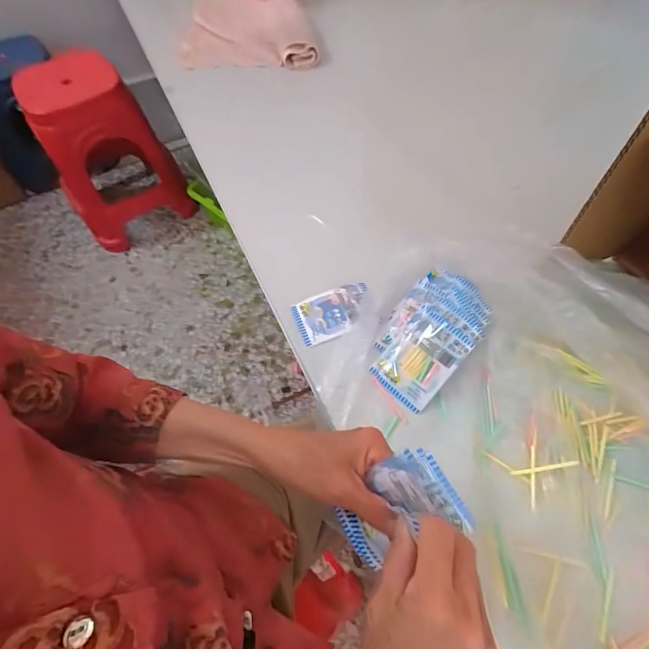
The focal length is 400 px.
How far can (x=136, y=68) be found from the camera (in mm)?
1287

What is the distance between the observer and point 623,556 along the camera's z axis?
1.286ft

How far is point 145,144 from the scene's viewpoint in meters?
1.179

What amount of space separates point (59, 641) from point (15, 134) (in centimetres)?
167.7

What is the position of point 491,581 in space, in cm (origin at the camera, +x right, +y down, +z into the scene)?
(15.4, 23.7, 38.0)

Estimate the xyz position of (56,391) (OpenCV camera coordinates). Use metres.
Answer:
(-0.200, 0.049, 0.306)

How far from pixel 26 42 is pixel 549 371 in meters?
1.658

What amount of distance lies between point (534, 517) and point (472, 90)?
1002mm

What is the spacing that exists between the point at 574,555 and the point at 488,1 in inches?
43.06

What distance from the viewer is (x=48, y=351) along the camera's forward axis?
0.333 meters

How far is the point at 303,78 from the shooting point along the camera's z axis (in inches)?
31.37

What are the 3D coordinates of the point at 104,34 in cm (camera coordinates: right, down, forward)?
(-67.4, -88.7, 121.9)

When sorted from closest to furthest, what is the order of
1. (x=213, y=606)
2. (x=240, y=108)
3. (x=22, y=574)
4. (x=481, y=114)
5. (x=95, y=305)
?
(x=22, y=574), (x=213, y=606), (x=240, y=108), (x=481, y=114), (x=95, y=305)

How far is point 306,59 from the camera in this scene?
2.496 ft

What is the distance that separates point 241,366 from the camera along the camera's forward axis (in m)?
1.193

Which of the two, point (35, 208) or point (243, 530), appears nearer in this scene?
point (243, 530)

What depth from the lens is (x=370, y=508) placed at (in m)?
0.308

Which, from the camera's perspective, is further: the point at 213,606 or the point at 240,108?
the point at 240,108

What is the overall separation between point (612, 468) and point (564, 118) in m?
0.991

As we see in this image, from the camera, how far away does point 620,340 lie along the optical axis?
1.186 feet

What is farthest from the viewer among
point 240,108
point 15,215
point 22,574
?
point 15,215

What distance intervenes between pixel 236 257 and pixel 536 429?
1.110 m

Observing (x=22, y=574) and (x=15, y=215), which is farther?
(x=15, y=215)
